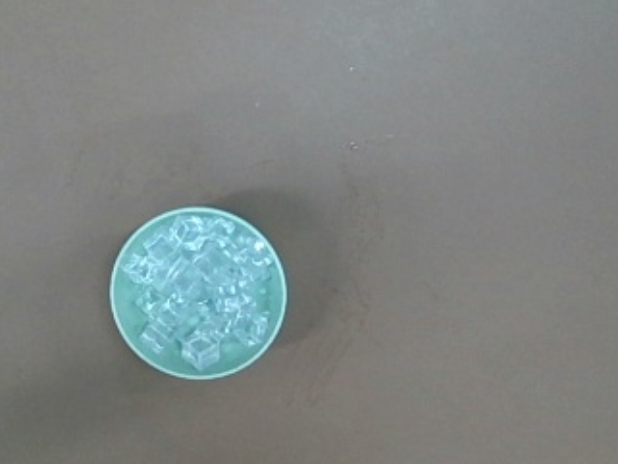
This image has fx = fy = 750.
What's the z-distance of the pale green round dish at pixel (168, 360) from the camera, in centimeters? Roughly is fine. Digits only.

58

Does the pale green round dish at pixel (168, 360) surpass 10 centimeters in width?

yes

